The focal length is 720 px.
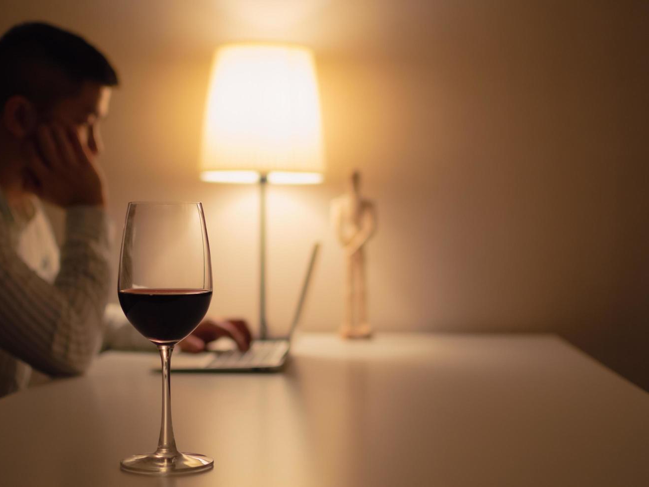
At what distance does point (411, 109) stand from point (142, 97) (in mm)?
669

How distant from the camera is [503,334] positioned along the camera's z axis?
1779 millimetres

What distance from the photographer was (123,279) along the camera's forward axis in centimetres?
62

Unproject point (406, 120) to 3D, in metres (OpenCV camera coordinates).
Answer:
(0.20, -0.30, 1.78)

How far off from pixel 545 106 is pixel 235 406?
1.20 meters

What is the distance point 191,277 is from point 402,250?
3.92ft

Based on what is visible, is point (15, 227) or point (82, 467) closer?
point (82, 467)

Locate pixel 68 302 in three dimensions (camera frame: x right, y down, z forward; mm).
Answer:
(-417, 97, 1169)

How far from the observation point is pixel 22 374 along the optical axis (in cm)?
141

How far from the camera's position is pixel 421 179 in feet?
5.83

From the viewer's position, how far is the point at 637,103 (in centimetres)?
175

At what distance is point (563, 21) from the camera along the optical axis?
68.9 inches

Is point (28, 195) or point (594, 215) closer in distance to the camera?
point (28, 195)

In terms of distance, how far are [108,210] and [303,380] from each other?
0.91 m

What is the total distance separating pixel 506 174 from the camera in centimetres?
177

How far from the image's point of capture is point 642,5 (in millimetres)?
1730

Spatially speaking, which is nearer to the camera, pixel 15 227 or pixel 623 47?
pixel 15 227

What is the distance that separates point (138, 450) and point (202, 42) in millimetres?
1297

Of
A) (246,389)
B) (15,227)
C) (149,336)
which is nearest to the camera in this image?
(149,336)

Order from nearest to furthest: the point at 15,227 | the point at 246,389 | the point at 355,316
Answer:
the point at 246,389 → the point at 15,227 → the point at 355,316

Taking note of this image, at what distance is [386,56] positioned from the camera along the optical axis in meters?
1.77

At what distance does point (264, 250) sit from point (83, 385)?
0.65 meters

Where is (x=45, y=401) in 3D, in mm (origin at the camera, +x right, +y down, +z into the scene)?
(-363, 205, 934)
